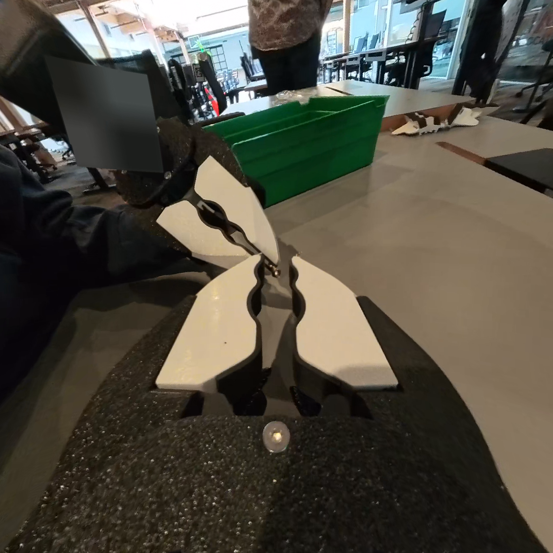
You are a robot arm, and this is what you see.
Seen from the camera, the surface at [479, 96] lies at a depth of 252.9 cm.
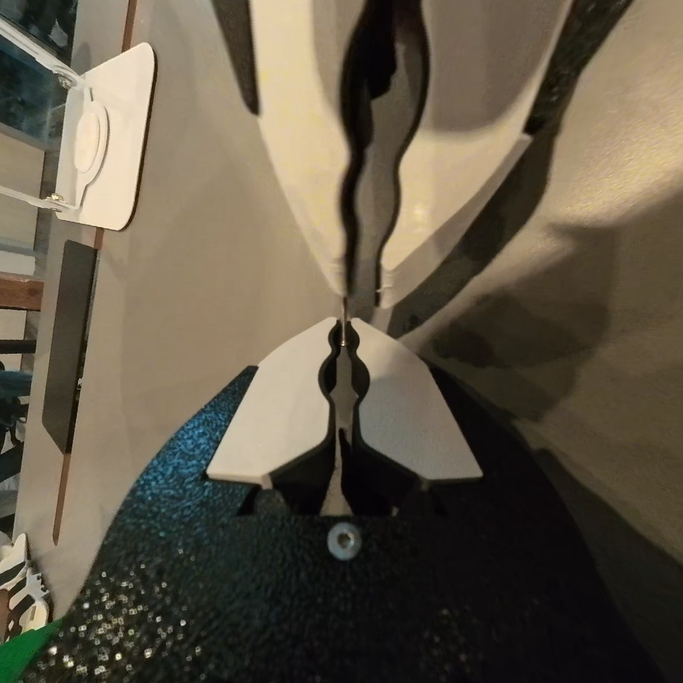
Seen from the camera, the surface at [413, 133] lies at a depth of 6.9 cm.
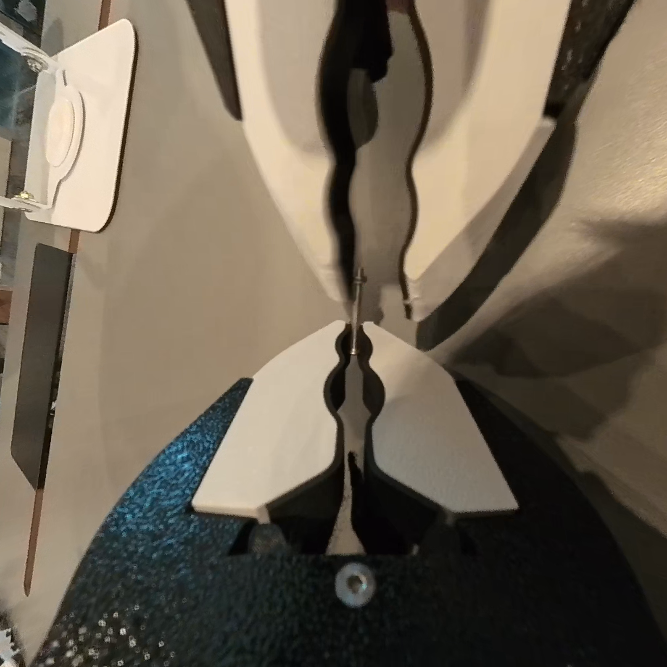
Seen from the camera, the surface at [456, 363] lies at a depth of 12.7 cm.
